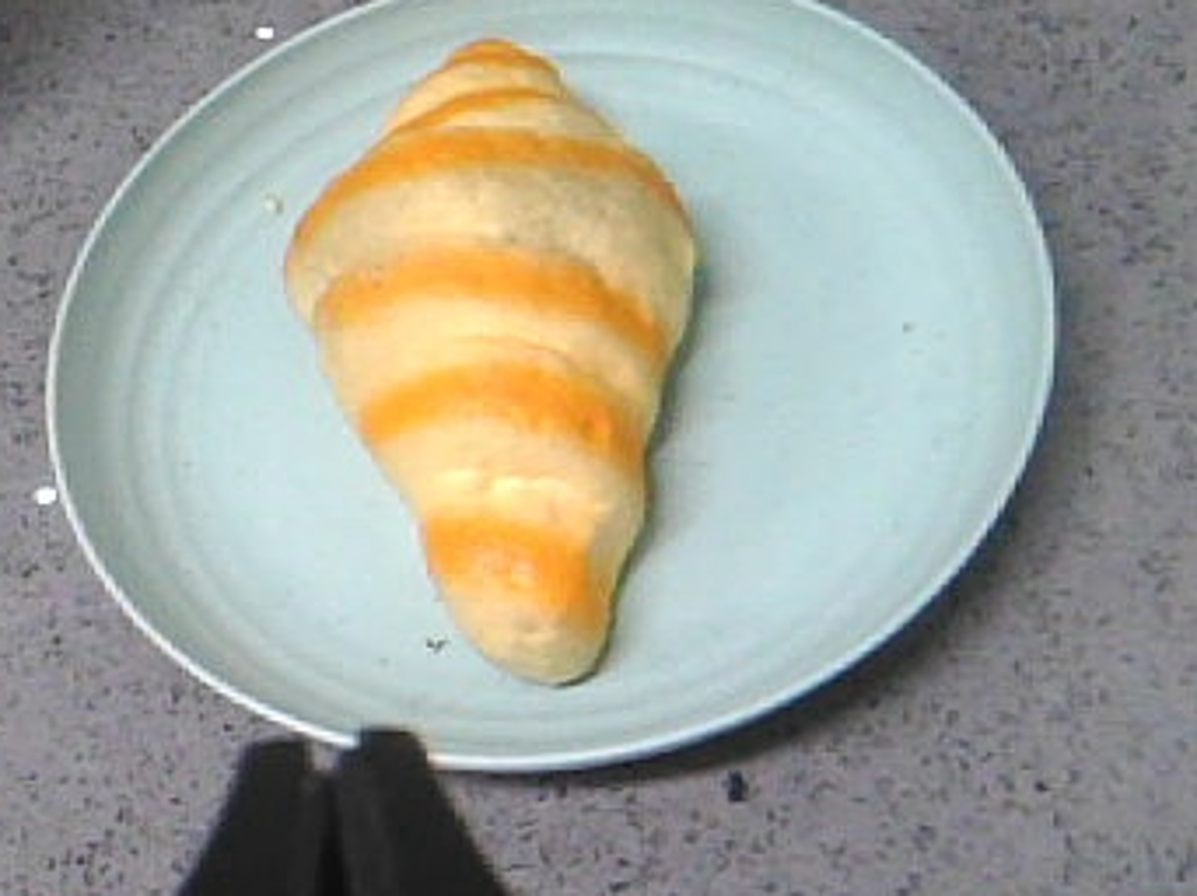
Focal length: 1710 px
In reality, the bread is 0.074 m wide.
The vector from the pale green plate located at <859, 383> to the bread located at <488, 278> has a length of 0.081 m.
